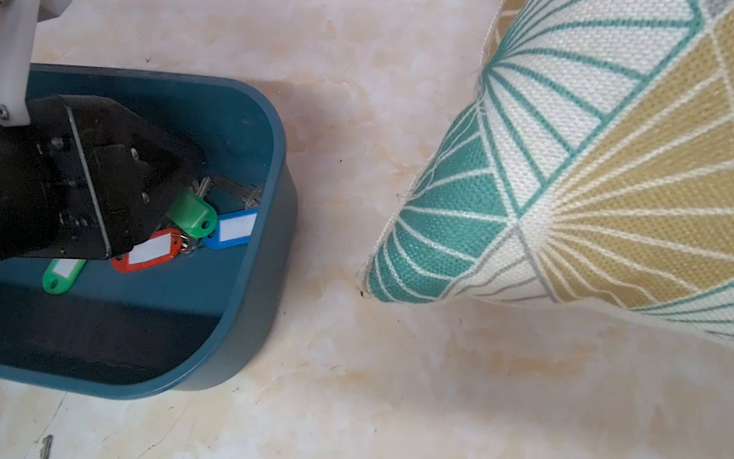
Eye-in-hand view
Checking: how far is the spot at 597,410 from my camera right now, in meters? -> Estimated at 0.208 m.
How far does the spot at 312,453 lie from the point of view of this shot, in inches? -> The depth is 8.7 in.
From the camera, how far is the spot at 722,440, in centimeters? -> 19.3 cm or so.
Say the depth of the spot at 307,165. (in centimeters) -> Around 30.2 cm.
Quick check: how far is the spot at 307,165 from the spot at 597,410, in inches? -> I'd say 9.0 in.
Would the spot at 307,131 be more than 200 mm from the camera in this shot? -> Yes.
